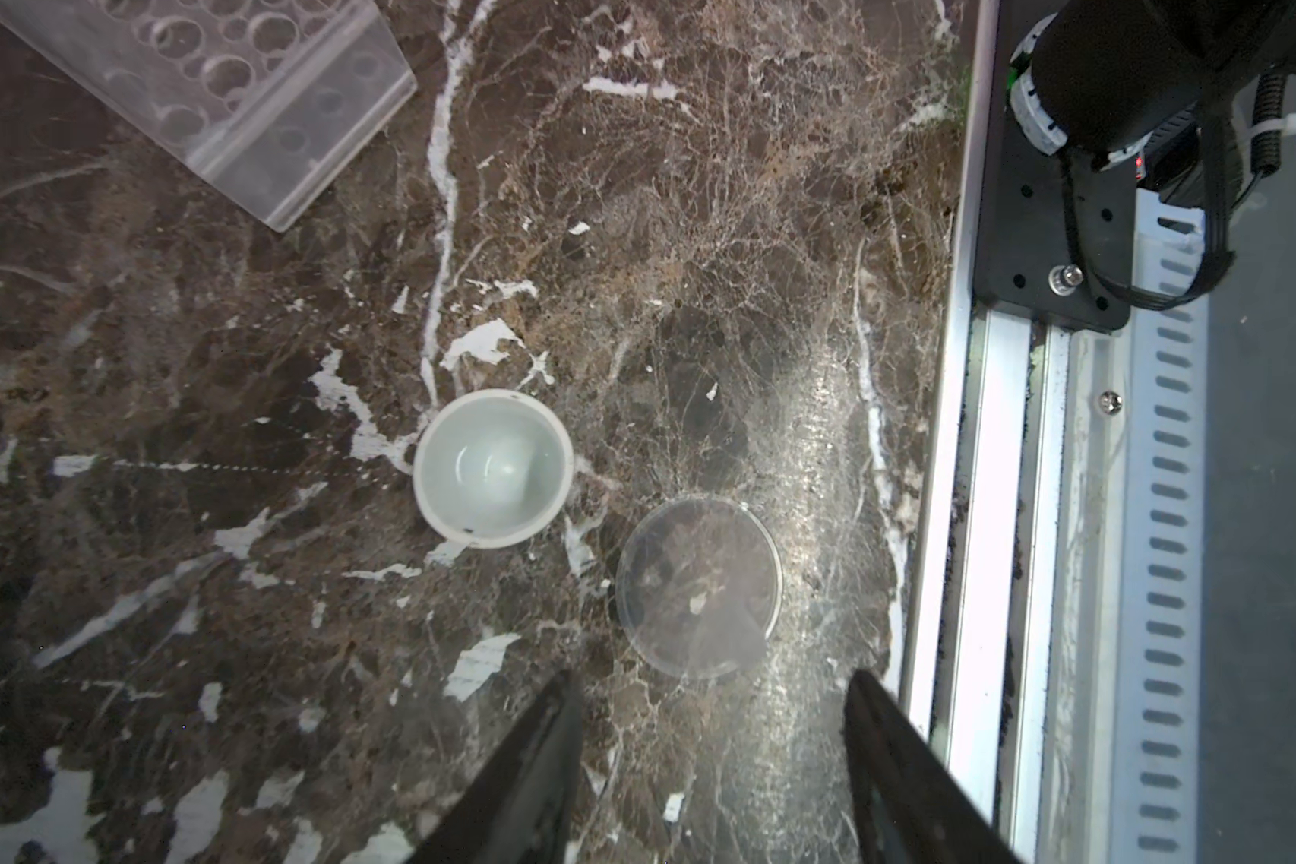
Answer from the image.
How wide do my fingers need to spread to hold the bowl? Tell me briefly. Around 4.5cm across.
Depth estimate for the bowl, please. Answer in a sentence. The depth is 17.1cm.
